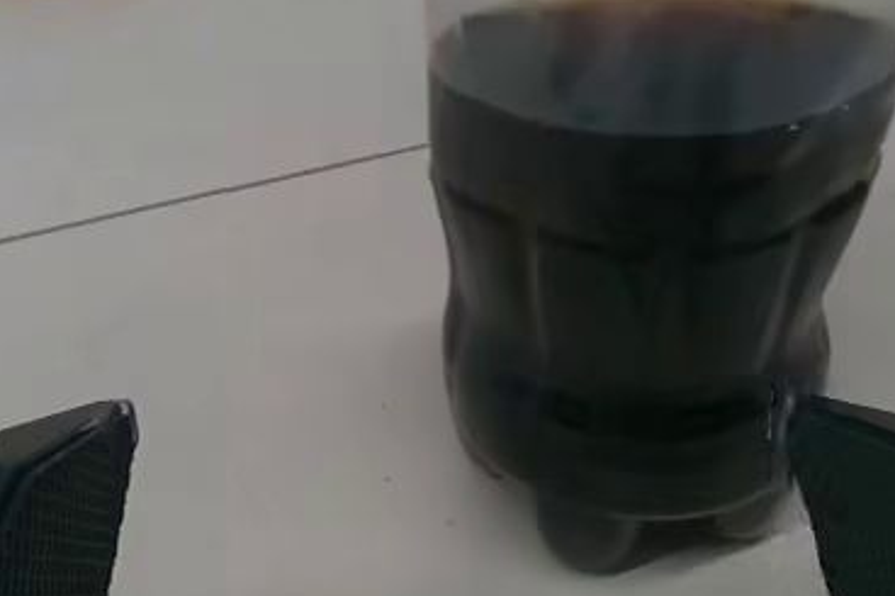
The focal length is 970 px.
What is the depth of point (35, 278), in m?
0.24
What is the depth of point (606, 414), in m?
0.14
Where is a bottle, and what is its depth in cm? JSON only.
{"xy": [621, 183], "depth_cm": 11.3}
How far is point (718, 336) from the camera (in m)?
0.13
